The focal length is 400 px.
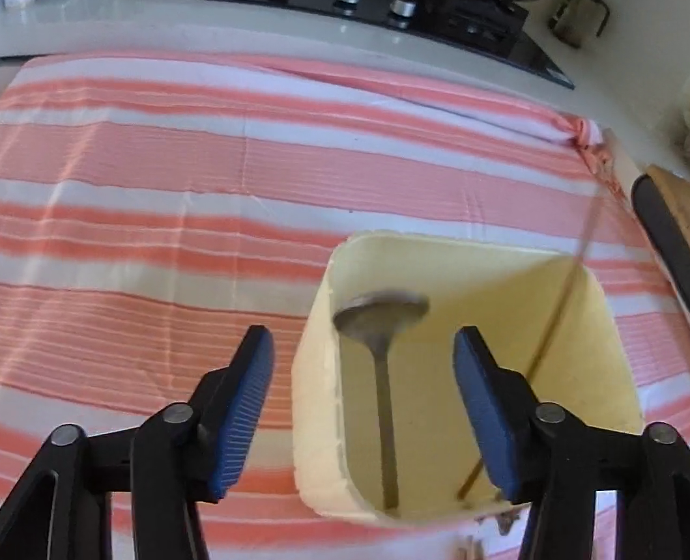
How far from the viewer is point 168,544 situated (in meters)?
0.048

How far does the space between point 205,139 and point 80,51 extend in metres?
0.252

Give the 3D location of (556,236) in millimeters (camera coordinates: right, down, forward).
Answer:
(237, -45, 406)

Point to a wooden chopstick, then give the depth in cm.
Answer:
(560, 310), 21.5 cm

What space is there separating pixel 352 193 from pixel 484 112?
9.89 inches

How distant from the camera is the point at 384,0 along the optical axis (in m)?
0.552

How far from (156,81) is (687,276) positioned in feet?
2.281

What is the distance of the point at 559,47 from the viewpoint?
2.409 ft

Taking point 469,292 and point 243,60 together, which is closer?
point 469,292

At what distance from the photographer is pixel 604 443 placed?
69 millimetres

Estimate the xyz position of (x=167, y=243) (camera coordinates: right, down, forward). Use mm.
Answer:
(-136, -25, 285)

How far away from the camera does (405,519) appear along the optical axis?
0.119 metres

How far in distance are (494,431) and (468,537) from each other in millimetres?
207

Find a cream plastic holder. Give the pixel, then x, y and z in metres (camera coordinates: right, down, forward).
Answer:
[612, 355], at (0.145, 0.046, 0.182)

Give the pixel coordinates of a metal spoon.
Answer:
(381, 316)

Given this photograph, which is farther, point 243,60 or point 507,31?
point 507,31

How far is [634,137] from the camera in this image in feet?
1.782

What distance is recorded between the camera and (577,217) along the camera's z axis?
440mm

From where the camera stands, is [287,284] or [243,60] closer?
[287,284]

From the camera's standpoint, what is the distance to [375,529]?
8.58 inches
